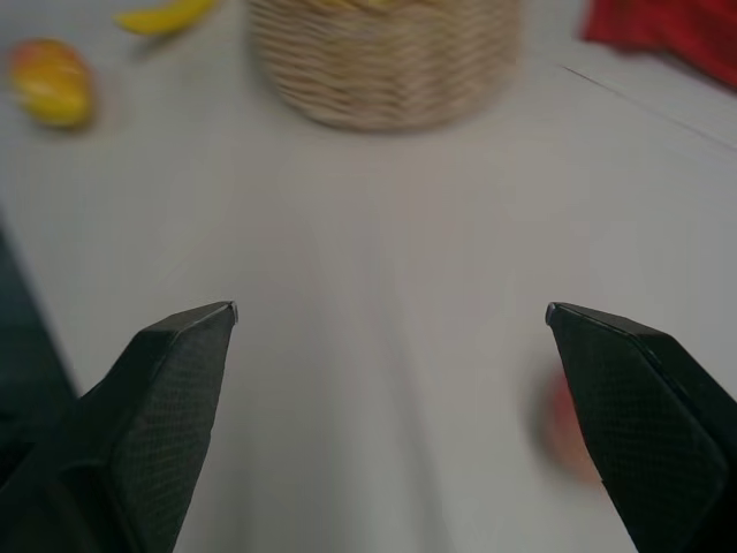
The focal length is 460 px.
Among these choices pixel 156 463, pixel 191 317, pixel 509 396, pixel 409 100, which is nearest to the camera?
pixel 156 463

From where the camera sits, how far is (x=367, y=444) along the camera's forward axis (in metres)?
0.218

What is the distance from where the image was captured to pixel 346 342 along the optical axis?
24.8 centimetres

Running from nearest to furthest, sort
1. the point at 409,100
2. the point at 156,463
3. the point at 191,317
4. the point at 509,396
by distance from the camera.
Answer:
the point at 156,463 → the point at 191,317 → the point at 509,396 → the point at 409,100

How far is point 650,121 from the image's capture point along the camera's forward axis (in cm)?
32.5

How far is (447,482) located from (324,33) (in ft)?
0.842

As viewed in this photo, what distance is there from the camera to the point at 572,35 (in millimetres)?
375

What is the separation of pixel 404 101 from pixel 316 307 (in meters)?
0.143

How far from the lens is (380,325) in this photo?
253 millimetres

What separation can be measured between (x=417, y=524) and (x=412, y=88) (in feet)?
0.792

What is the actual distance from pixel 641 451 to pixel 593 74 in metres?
0.362

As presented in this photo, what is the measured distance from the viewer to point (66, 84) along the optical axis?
334mm

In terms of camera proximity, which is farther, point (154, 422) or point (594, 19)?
point (594, 19)

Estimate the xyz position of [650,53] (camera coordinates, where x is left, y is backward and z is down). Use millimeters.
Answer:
(-223, -352, -172)

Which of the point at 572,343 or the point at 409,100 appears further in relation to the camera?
the point at 409,100

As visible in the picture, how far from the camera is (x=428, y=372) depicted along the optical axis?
23.5 cm

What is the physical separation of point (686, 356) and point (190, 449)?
0.264 ft

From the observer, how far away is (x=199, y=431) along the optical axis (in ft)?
0.265

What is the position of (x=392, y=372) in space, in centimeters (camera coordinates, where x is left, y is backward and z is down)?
(-1.5, -23.7, 5.1)

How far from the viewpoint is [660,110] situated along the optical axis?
327mm

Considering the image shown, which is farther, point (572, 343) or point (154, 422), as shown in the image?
point (572, 343)

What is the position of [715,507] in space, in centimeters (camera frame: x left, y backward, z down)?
(-4.4, -5.6, 2.9)

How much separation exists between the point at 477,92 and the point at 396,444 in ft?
0.730
